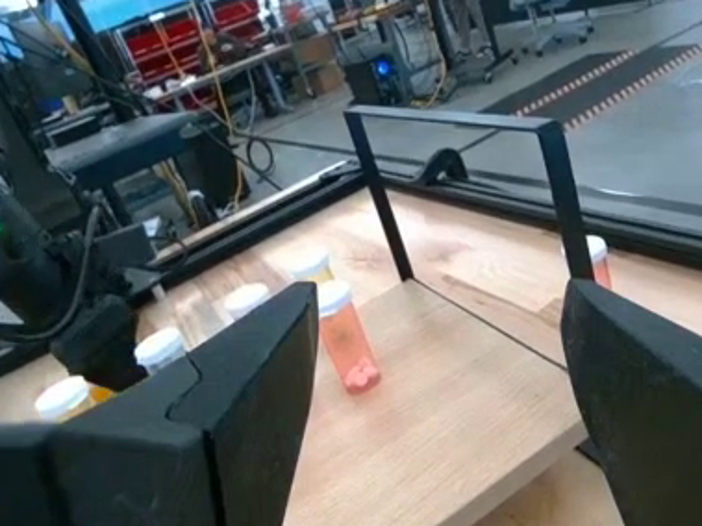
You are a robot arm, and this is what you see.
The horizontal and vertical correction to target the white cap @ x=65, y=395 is 20.2 cm to the left and 18.0 cm down.
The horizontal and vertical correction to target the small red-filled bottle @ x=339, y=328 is 3.3 cm to the left and 13.4 cm down.
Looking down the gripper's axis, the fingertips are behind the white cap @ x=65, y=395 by 19.8 cm.
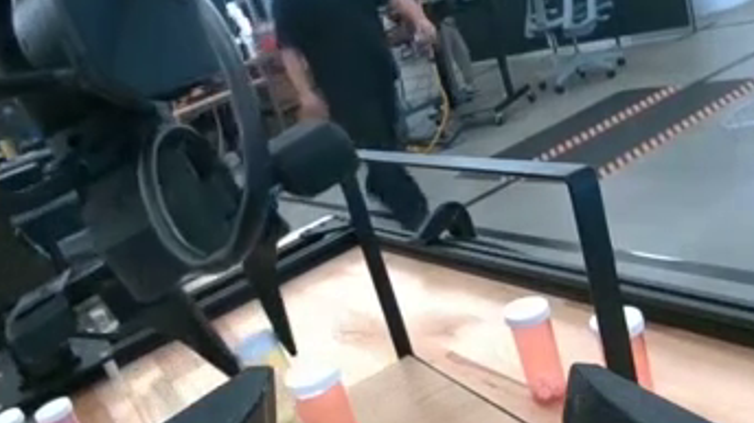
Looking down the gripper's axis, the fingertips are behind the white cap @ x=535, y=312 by 25.0 cm.
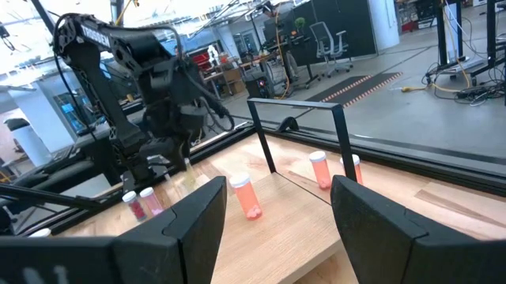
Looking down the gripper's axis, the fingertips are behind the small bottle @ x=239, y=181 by 21.5 cm.
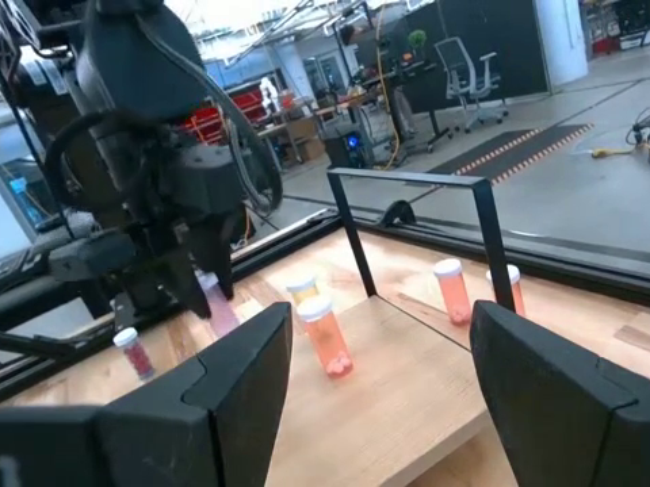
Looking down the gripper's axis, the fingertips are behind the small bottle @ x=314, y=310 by 21.8 cm.
